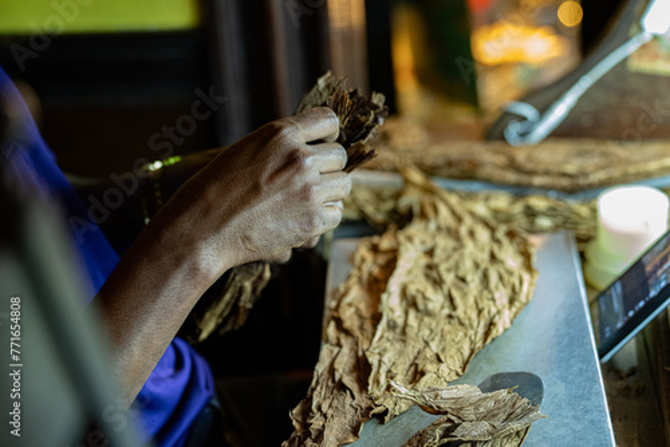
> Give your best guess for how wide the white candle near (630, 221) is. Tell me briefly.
3.1 in wide.
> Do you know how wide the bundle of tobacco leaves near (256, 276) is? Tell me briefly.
Maybe 3.2 in.
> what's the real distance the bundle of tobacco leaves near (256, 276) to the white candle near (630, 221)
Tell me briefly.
About 16.5 in.
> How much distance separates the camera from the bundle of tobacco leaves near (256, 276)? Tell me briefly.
40.8 in or so.
